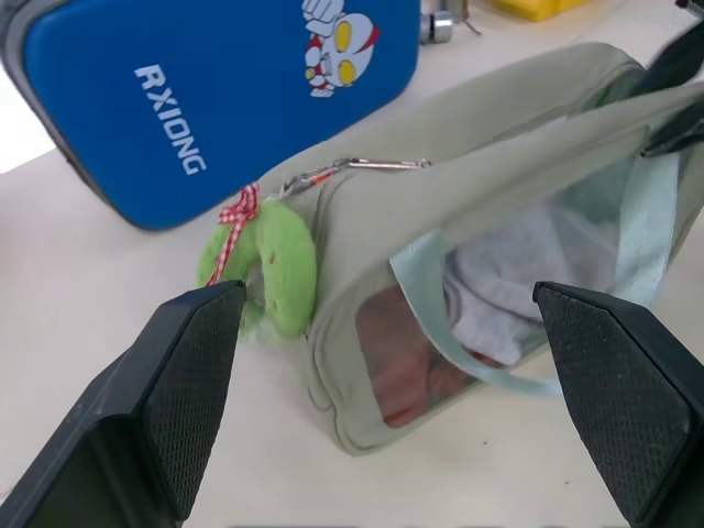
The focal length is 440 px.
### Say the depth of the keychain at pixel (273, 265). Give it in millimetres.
151 mm

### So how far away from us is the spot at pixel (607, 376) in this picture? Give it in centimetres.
7.4 cm

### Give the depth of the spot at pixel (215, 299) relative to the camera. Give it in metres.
0.085 m

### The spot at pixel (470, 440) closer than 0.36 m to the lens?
yes

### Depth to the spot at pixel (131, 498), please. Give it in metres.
0.060 m

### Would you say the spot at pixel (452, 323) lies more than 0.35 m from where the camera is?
no

